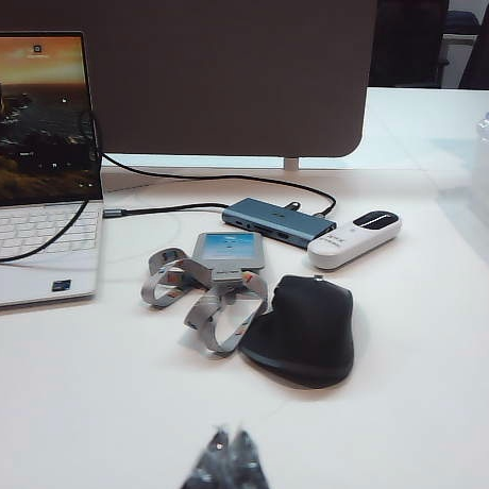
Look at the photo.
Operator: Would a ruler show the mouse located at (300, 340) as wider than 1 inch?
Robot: yes
